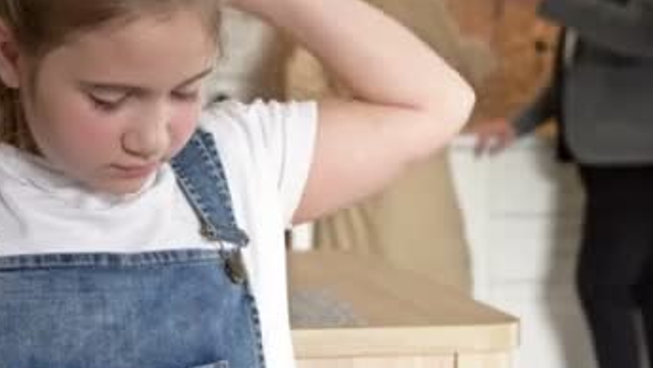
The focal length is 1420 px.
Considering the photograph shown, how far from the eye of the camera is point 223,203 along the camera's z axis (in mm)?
1012

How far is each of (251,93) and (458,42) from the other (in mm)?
935

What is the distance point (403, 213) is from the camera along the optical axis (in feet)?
10.1

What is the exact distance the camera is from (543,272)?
359 cm

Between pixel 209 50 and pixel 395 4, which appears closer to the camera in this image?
pixel 209 50

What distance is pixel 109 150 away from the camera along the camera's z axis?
2.94ft

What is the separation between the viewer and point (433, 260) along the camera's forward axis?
312 cm

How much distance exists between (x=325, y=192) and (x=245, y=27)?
2.84 m

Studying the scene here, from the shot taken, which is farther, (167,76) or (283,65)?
(283,65)

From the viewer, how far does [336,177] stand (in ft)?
3.54

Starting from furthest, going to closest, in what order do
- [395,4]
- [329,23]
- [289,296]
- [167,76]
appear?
1. [395,4]
2. [289,296]
3. [329,23]
4. [167,76]

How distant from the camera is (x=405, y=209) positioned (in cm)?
309

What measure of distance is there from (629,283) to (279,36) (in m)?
1.09

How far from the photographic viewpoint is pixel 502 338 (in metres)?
1.17

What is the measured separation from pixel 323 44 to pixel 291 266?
23.7 inches

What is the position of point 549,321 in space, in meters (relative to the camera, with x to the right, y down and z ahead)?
(0.57, 0.35, 3.59)

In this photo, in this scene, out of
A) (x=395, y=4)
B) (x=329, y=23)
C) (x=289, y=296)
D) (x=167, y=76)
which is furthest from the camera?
(x=395, y=4)

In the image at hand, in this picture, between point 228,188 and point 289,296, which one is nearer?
point 228,188

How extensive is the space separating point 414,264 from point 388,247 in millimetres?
77

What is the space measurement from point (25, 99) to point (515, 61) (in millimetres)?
3315

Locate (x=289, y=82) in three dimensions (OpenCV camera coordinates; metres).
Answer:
(-0.08, -0.23, 3.14)

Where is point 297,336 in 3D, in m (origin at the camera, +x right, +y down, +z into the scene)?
(-0.02, 0.13, 1.16)

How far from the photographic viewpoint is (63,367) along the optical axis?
91cm
